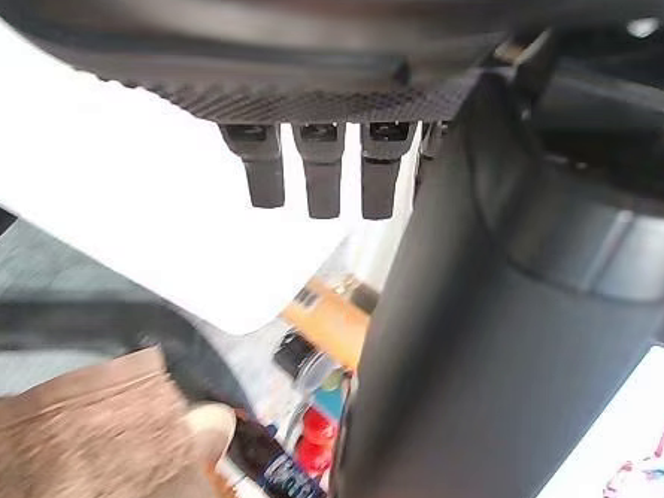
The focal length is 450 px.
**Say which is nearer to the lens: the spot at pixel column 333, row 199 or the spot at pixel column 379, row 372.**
the spot at pixel column 379, row 372

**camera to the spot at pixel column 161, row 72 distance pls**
0.063m

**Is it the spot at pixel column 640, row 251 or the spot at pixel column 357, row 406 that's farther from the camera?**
the spot at pixel column 357, row 406

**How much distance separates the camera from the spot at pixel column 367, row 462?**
0.081m

